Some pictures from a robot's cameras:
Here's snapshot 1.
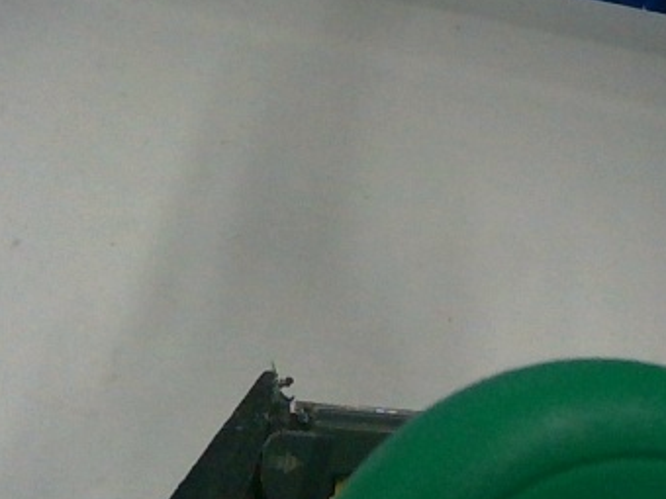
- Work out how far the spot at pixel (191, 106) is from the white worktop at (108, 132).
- roughly 3.6 centimeters
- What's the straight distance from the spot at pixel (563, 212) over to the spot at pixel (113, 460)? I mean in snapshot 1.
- roughly 19.7 centimeters
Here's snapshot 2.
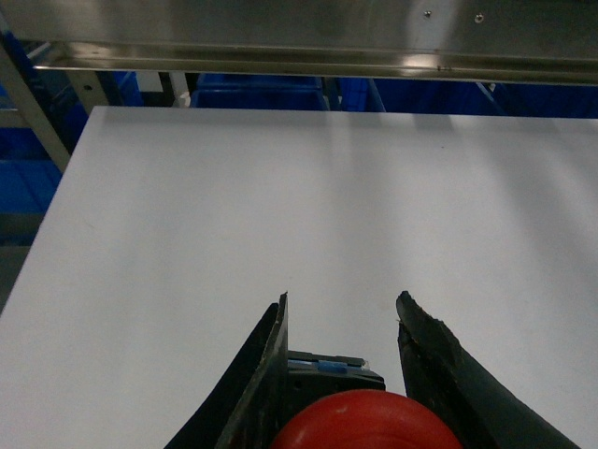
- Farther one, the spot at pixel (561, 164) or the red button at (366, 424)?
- the spot at pixel (561, 164)
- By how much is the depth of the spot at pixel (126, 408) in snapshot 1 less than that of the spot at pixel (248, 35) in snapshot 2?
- 13.7 centimeters
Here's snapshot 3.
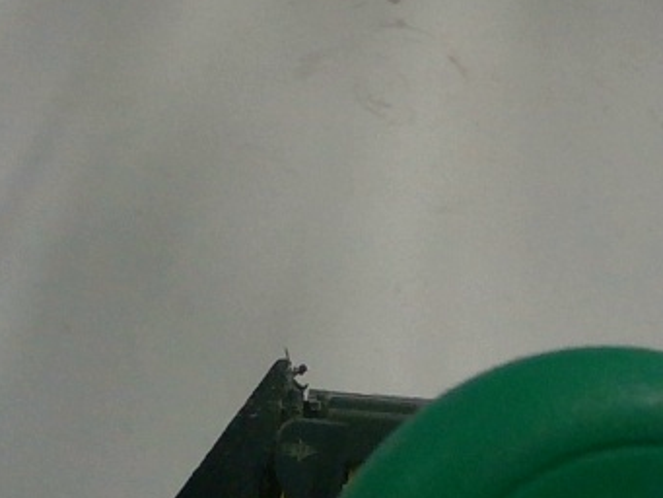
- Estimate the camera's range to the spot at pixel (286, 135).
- roughly 33.5 centimeters
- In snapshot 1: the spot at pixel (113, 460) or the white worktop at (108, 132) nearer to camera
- the spot at pixel (113, 460)
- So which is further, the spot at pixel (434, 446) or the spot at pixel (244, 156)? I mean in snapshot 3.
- the spot at pixel (244, 156)
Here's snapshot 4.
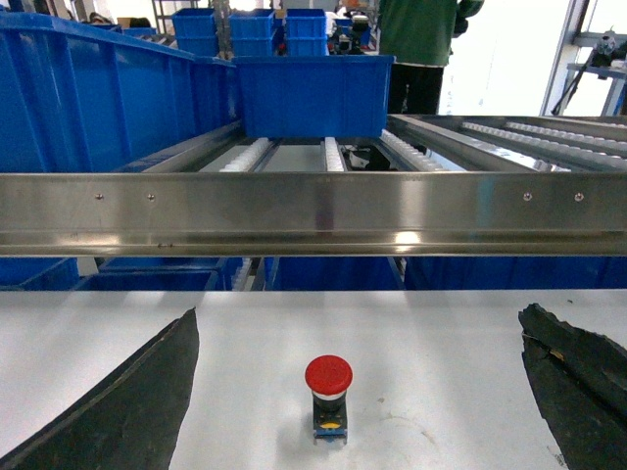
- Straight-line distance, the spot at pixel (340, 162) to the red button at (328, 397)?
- roughly 40.9 centimeters
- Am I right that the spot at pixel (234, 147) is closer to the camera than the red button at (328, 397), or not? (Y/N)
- N
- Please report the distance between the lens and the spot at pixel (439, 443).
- roughly 34.1 centimeters
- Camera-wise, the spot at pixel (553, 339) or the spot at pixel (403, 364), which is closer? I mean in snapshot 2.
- the spot at pixel (403, 364)
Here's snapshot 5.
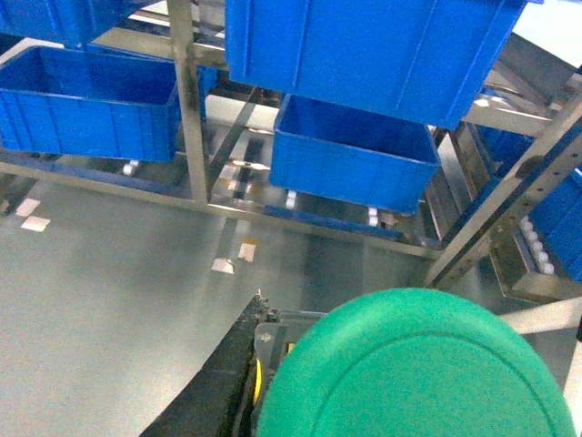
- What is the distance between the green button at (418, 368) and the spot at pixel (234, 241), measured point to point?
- roughly 114.4 centimeters
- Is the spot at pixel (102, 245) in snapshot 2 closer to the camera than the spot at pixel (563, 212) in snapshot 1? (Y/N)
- N
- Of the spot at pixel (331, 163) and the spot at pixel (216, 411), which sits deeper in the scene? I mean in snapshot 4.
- the spot at pixel (331, 163)
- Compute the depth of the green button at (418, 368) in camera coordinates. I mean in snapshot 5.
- roughly 6.4 centimeters
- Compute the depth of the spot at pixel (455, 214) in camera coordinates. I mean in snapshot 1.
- roughly 31.5 centimeters
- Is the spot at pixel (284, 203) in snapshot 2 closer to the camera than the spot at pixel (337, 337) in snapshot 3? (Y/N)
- N
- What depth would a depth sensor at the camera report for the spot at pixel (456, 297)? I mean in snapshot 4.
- roughly 51.7 centimeters
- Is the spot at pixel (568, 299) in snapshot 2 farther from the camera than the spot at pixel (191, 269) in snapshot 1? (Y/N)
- Y
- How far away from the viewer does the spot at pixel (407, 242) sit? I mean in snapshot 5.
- roughly 93.9 centimeters
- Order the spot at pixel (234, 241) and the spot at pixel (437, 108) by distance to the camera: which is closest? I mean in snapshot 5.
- the spot at pixel (437, 108)
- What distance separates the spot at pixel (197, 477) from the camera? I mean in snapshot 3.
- roughly 7.6 centimeters
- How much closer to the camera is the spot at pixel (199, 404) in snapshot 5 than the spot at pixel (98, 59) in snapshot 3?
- 28.6 centimeters
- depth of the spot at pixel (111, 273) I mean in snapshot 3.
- roughly 28.0 centimeters
